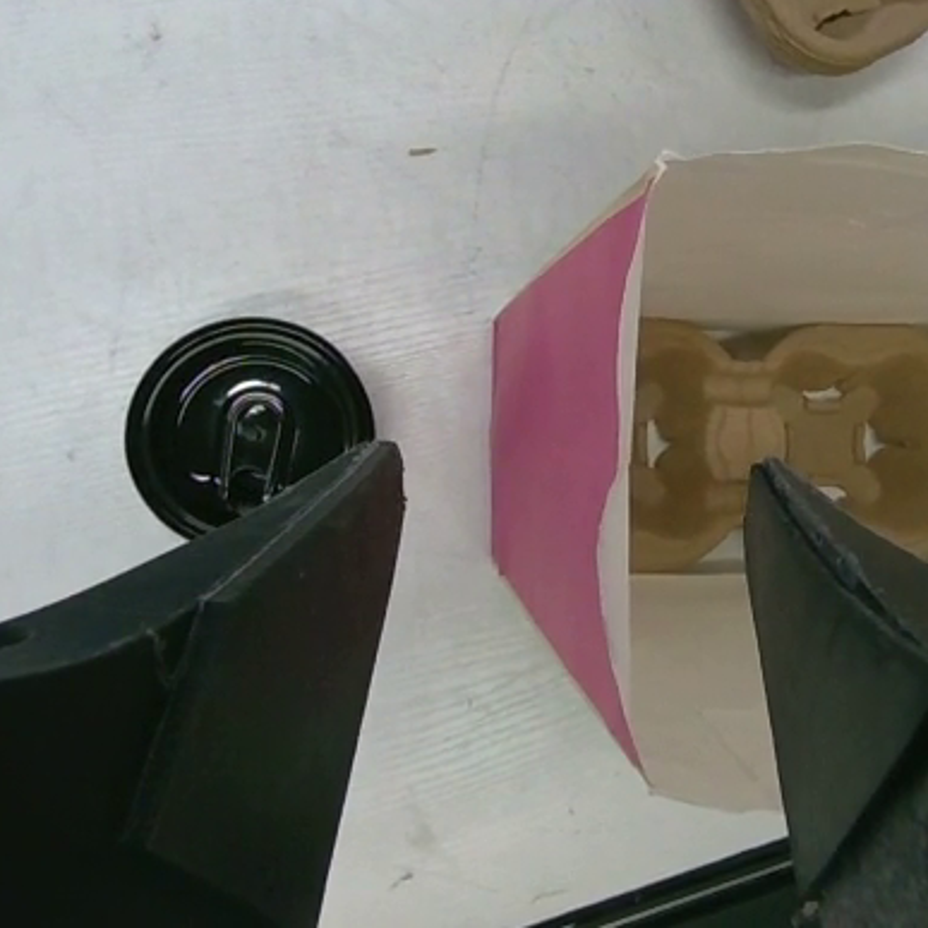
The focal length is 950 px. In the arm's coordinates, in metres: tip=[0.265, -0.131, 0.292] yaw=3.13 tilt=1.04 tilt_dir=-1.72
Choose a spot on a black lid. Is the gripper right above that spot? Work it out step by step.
Black lid: pixel (248, 406)
Where the gripper would land: (452, 486)
Offset right in the image ~ -0.083 m
Offset up in the image ~ 0.029 m
Image right, in the arm's axes = (cos(yaw), sin(yaw)) = (cos(3.13), sin(3.13)) = (-1.000, 0.012)
Image up, in the arm's axes = (-sin(yaw), cos(yaw)) = (-0.012, -1.000)
Move = offset right * image right + offset up * image up = -0.083 * (-1.000, 0.012) + 0.029 * (-0.012, -1.000) = (0.083, -0.030) m
Goal = tip + move = (0.265, -0.131) + (0.083, -0.030) = (0.348, -0.161) m
Distance to move = sqrt(0.083**2 + (-0.030)**2) = 0.088 m
Lined up (within 0.02 m)? 0.088 >= 0.02, so no
